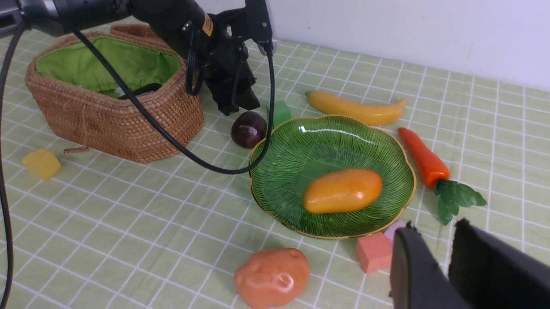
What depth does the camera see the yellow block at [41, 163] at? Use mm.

625 mm.

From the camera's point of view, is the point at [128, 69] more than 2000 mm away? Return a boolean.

False

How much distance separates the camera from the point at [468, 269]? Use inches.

4.0 in.

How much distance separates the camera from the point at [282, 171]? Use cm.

63.5 cm.

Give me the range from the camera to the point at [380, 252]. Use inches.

19.6 in.

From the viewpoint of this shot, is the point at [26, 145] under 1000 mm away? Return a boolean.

True

